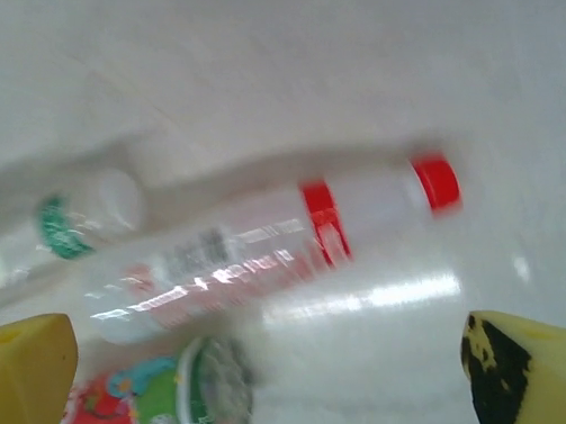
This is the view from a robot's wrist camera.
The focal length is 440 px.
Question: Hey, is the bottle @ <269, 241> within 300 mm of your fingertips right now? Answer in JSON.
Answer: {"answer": true}

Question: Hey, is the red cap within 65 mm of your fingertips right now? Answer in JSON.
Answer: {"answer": false}

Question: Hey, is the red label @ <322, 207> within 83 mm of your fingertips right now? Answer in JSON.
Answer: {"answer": false}

